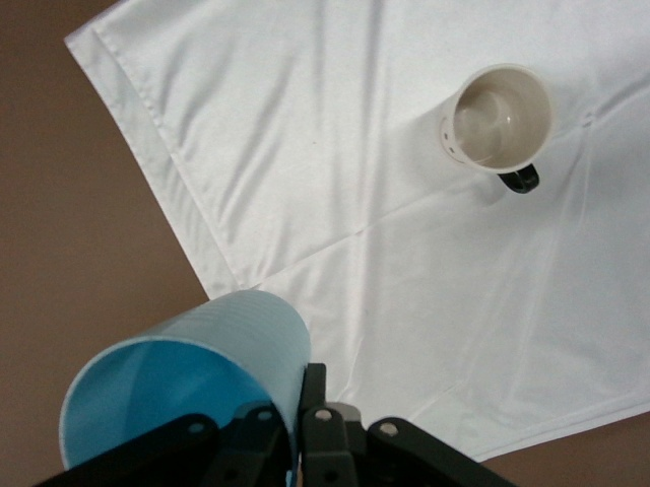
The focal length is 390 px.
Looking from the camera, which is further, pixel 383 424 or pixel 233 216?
pixel 233 216

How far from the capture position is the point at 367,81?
431 mm

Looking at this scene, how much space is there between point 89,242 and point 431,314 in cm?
43.7

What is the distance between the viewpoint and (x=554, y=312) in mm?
471

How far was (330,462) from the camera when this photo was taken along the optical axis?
0.295 ft

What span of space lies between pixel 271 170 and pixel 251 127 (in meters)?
0.05

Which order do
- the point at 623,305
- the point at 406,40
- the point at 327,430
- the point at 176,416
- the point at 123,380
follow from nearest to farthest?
the point at 327,430 → the point at 123,380 → the point at 176,416 → the point at 406,40 → the point at 623,305

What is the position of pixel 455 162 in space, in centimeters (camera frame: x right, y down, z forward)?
(14.4, -9.6, 44.3)

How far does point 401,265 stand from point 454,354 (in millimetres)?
134

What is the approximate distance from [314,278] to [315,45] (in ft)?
0.87

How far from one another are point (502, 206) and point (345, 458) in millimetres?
419

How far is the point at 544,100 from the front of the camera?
348 mm

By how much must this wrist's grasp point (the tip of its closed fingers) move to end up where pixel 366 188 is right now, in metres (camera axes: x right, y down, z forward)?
(0.054, -0.131, 0.291)

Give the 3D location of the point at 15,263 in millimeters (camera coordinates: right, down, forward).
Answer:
(-406, 20, 506)

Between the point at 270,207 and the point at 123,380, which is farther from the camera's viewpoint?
the point at 270,207

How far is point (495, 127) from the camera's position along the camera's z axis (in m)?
0.43

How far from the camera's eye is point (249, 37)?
0.43 metres

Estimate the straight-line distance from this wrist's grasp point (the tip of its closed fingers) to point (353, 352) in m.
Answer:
0.34

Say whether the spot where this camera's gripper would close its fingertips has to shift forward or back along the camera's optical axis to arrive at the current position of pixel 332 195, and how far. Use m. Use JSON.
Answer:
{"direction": "forward", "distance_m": 0.296}

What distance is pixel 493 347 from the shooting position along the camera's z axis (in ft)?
1.59

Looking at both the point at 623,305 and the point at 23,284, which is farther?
the point at 23,284

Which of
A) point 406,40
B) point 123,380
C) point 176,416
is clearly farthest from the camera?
point 406,40

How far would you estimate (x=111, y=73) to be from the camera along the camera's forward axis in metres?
0.45

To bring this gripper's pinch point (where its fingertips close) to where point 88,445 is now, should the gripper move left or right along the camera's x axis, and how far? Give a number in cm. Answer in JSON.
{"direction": "left", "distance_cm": 6.9}

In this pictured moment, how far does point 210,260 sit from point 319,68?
25.9 cm

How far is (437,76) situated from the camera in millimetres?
426

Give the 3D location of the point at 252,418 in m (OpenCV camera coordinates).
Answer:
(-0.023, 0.051, 0.117)
